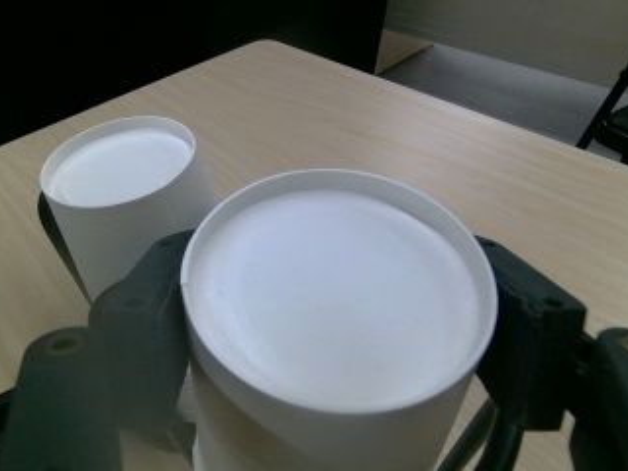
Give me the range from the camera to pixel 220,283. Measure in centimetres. 8.0
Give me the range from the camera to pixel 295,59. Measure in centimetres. 56.2
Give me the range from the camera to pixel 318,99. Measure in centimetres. 48.3
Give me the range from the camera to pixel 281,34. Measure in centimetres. 111.4
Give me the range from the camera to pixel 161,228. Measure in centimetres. 13.7
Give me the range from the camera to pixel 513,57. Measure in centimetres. 152.3
